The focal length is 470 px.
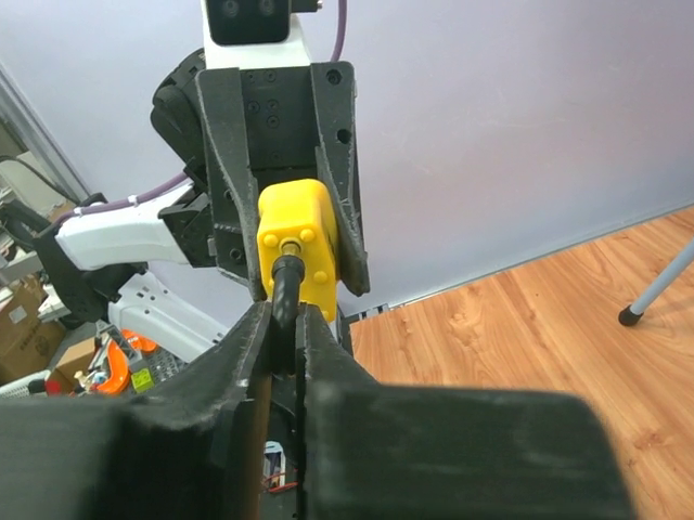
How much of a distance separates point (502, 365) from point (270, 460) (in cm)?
32.6

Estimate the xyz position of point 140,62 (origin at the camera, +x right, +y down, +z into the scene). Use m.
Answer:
(-0.293, -0.281, 0.628)

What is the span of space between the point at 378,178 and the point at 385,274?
18.2cm

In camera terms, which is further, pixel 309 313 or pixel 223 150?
pixel 223 150

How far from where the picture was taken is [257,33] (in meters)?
0.239

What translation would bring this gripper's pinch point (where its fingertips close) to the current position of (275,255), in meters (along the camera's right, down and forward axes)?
(-0.002, -0.019, 0.007)

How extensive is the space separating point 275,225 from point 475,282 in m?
0.654

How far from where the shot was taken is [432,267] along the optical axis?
0.838 m

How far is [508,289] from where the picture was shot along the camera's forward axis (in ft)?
2.365

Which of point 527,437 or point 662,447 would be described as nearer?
point 527,437

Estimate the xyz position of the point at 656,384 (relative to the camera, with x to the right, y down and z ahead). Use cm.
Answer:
(32.4, 13.1, 52.5)

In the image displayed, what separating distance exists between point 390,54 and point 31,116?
537 millimetres

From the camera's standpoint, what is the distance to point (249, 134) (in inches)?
9.20

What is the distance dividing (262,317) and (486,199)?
0.710m

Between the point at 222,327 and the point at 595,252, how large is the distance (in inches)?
21.52

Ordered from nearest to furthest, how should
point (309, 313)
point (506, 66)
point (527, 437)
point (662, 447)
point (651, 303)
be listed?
point (527, 437), point (309, 313), point (662, 447), point (651, 303), point (506, 66)

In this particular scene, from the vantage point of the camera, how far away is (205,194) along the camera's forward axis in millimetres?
365

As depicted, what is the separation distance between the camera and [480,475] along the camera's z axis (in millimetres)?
31

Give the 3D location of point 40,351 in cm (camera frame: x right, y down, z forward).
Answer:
(-200.2, 60.1, 283.4)

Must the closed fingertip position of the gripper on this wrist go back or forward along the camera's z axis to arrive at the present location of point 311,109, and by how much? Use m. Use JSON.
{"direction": "forward", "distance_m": 0.089}

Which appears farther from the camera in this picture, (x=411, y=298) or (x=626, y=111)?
(x=411, y=298)

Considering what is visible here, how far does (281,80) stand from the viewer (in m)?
0.232

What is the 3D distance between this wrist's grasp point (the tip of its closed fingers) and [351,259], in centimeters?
4.0

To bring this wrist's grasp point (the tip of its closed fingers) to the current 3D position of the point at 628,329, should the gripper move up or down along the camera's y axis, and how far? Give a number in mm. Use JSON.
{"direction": "down", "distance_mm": 66}

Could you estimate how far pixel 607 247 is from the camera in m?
0.718

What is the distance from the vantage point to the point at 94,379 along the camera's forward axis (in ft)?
2.834

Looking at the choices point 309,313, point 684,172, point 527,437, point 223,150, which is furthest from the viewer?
point 684,172
